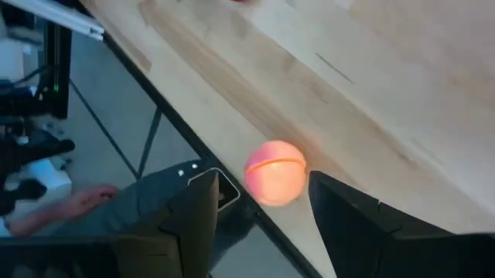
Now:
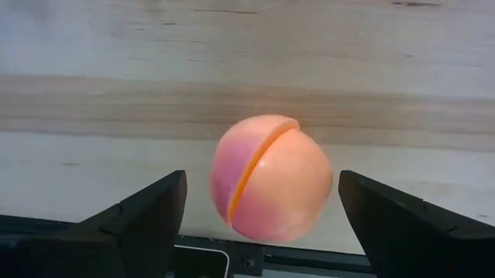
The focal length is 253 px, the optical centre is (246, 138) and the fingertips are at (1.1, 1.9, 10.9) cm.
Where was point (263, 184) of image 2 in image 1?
[266, 173]
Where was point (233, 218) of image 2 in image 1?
[246, 175]
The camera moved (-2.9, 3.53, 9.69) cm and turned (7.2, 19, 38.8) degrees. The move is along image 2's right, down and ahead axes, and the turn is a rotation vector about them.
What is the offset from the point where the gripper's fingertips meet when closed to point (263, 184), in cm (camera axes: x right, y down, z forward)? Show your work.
In image 1: (266, 173)
Lens distortion: small
Without the rotation = (266, 173) rotated by (-7.2, -19, -38.8) degrees = (216, 212)
Shift in x = 216 - 263 = -47 px
Pixels from centre = 216 - 246 = -30 px
Depth = (focal length · move right - pixels from centre · move ahead) / shift = (253 · (-2.9) - (-30) · 9.69) / (-47) = (-733.7 - (-290.7)) / (-47) = -443 / (-47) = 9.4 cm
Right of the camera = (x - centre x) · depth / focal length = (263 - 246) · 9.4 / 253 = 0.6 cm
Down from the camera = (y - centre y) · depth / focal length = (184 - 138) · 9.4 / 253 = 1.7 cm
Offset = (right, down, depth) - fingertips = (0.6, 1.7, 9.4) - (1.1, 1.9, 10.9) = (-0.5, -0.2, -1.5) cm
Between the fingers? yes
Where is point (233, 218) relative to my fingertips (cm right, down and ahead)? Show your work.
In image 1: (246, 175)
Lens distortion: small
Without the rotation = (246, 175) rotated by (-7.2, -19, -38.8) degrees = (201, 228)
Shift in x = 201 - 233 = -32 px
Pixels from centre = 201 - 246 = -45 px
Depth = (focal length · move right - pixels from centre · move ahead) / shift = (253 · (-2.9) - (-45) · 9.69) / (-32) = (-733.7 - (-436.05)) / (-32) = -297.65 / (-32) = 9.3 cm
Right of the camera = (x - centre x) · depth / focal length = (233 - 246) · 9.3 / 253 = -0.5 cm
Down from the camera = (y - centre y) · depth / focal length = (218 - 138) · 9.3 / 253 = 2.9 cm
Offset = (right, down, depth) - fingertips = (-0.5, 2.9, 9.3) - (1.1, 1.9, 10.9) = (-1.6, 1.0, -1.6) cm
Between the fingers? yes
